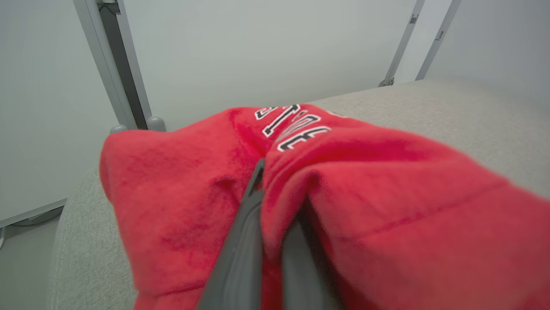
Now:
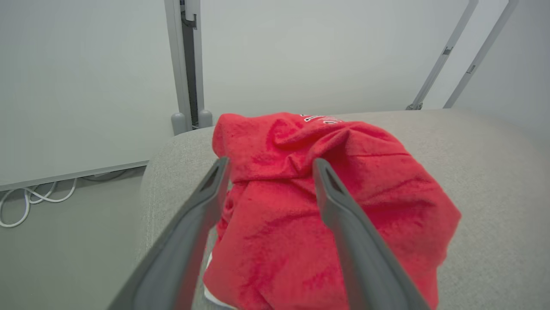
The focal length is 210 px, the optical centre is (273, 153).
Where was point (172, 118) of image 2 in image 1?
[112, 132]
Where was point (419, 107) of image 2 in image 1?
[391, 82]
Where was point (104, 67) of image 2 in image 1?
[0, 80]
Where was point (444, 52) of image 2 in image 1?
[411, 21]
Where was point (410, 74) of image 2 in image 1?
[380, 48]
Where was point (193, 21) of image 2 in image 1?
[114, 4]
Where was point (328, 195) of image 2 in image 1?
moved
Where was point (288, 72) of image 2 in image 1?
[248, 59]
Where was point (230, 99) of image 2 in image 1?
[183, 99]
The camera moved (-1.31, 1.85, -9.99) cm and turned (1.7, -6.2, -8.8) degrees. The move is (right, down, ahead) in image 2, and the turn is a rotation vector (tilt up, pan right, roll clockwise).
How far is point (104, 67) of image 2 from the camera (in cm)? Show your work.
Match in image 1: (0, 80)
Lens distortion: too large to triangulate
Depth by eye ≈ 48.1 cm
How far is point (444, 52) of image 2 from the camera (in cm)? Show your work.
Match in image 1: (411, 21)
Lens distortion: too large to triangulate
Depth by eye ≈ 90.5 cm
